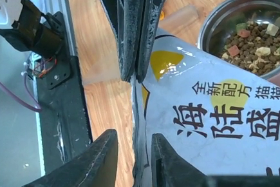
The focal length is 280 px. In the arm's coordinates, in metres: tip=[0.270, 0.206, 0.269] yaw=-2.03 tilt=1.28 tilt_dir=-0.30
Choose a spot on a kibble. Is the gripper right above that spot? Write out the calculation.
Kibble: pixel (254, 37)
Spot straight below the gripper: (233, 180)
Gap right in the image ~ 0.055 m
Gap up in the image ~ 0.187 m
Image right, in the arm's axes = (cos(yaw), sin(yaw)) = (cos(-2.03), sin(-2.03)) = (-0.443, -0.896)
Image up, in the arm's axes = (-sin(yaw), cos(yaw)) = (0.896, -0.443)
Move = gap right * image right + gap up * image up = 0.055 * (-0.443, -0.896) + 0.187 * (0.896, -0.443) = (0.143, -0.132) m
New position = tip + move = (0.270, 0.206) + (0.143, -0.132) = (0.413, 0.074) m
Distance to move = sqrt(0.143**2 + (-0.132)**2) = 0.195 m
Lined up (within 0.02 m)? 0.195 >= 0.02, so no
